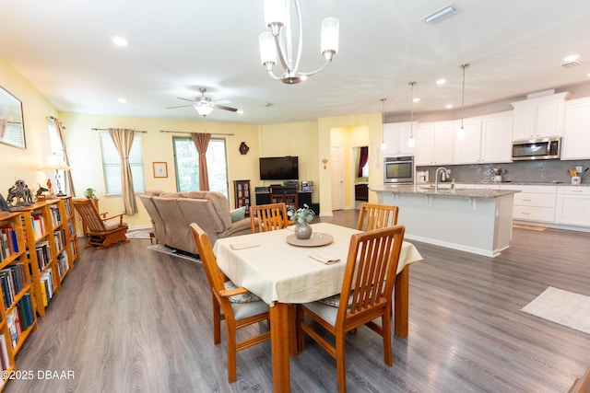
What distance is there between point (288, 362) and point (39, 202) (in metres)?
3.36

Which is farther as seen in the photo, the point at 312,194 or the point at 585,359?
the point at 312,194

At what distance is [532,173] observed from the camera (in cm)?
567

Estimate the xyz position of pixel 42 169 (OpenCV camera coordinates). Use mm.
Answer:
(-3738, -396, 3848)

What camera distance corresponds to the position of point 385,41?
2.97 m

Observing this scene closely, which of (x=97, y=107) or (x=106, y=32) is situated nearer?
(x=106, y=32)

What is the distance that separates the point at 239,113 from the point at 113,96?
8.46 feet

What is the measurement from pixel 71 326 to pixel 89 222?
2.87 meters

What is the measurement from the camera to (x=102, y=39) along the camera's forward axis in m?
2.70

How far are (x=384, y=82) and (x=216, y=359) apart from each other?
14.8 ft

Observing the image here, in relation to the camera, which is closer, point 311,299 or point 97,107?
point 311,299

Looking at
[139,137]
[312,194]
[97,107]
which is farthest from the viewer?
[312,194]

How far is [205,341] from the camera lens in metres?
2.10

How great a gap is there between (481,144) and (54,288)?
8.11 meters

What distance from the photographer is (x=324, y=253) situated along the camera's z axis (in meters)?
1.79

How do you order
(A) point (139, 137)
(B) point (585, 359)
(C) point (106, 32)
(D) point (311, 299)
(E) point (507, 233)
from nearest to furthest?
(D) point (311, 299), (B) point (585, 359), (C) point (106, 32), (E) point (507, 233), (A) point (139, 137)

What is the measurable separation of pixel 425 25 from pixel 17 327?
4524 mm

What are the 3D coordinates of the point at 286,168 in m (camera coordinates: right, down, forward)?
(-0.26, -0.83, 7.83)

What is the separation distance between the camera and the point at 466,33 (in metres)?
2.83

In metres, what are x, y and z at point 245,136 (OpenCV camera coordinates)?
(-1.50, -1.83, 7.91)

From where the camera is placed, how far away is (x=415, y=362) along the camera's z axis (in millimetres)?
1815

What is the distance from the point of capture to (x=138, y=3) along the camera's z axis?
2.17 meters

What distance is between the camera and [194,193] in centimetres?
387
